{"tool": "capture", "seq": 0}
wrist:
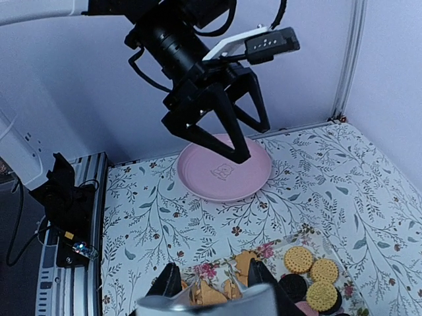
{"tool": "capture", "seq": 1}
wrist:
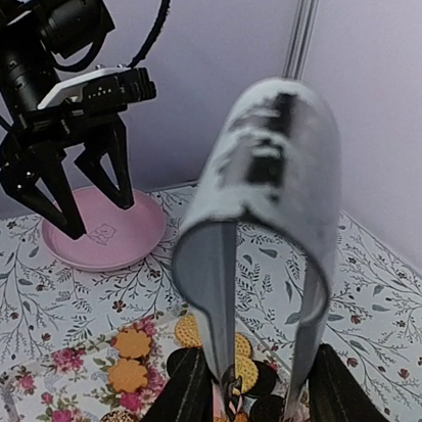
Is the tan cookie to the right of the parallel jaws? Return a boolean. False
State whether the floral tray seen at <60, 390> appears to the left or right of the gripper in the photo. left
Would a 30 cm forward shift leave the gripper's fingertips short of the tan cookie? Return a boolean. False
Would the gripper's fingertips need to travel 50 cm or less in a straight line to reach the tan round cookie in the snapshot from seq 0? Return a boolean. True
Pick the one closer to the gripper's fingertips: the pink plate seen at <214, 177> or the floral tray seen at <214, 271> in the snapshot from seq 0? floral tray
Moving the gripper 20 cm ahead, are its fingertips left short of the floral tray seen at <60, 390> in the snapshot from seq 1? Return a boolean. False
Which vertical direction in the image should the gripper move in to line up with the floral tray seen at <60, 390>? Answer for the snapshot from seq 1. down
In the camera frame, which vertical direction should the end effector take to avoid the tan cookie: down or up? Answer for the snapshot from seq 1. up
